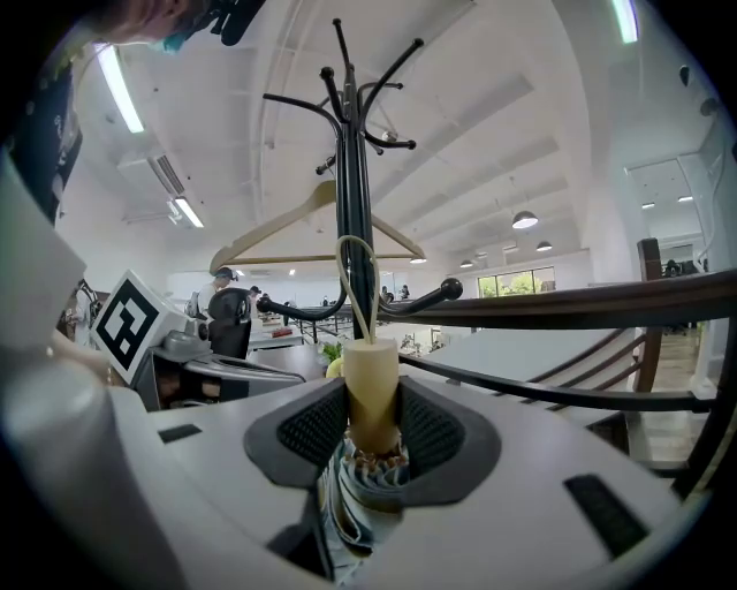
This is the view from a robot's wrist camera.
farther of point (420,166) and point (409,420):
Point (420,166).
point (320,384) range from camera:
89 mm.
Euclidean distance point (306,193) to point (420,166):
2477 mm.
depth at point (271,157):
2225 mm.
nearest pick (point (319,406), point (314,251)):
Point (319,406).
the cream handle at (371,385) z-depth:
85 mm.
